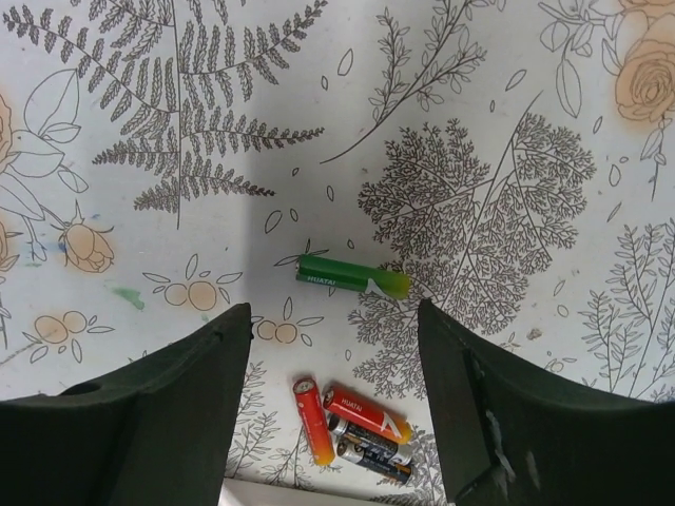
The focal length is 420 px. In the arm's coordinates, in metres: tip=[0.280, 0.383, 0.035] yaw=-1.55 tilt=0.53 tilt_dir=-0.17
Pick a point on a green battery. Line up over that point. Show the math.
Green battery: pixel (312, 269)
Where the gripper would land: (329, 290)
Error right in the image ≈ -0.007 m
Error up in the image ≈ 0.013 m
Image right, in the arm's axes = (cos(yaw), sin(yaw)) = (cos(-1.55), sin(-1.55)) = (0.021, -1.000)
Image up, in the arm's axes = (-sin(yaw), cos(yaw)) = (1.000, 0.021)
Move = error right × image right + error up × image up = -0.007 × (0.021, -1.000) + 0.013 × (1.000, 0.021) = (0.013, 0.007) m
Target = tip + move = (0.280, 0.383) + (0.013, 0.007) = (0.293, 0.390) m
Distance to move = √(0.013² + 0.007²) = 0.015 m
Lined up before moving (within 0.02 m)? 0.015 < 0.02, so yes
